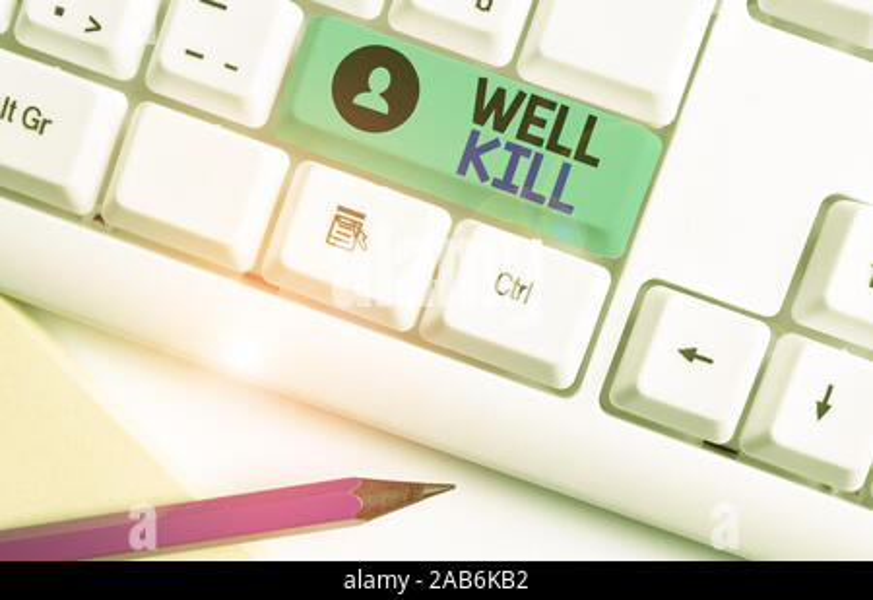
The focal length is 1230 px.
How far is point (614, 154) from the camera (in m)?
0.17
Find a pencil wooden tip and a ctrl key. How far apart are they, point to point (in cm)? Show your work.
Pencil wooden tip: at (394, 496), depth ≈ 18.5 cm
Ctrl key: at (515, 303), depth ≈ 17.2 cm
Difference in the image plane ≈ 3.4 cm
Depth difference = 18.5 - 17.2 = 1.3 cm
Straight-line distance = sqrt(difference in the image plane^2 + depth difference^2) = sqrt(3.4^2 + 1.3^2) = 3.6 cm
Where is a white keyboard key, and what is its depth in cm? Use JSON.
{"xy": [357, 245], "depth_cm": 17.1}
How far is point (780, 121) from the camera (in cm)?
17.6
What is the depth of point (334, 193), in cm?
17.0
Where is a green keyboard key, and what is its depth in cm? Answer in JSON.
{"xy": [470, 134], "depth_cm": 17.4}
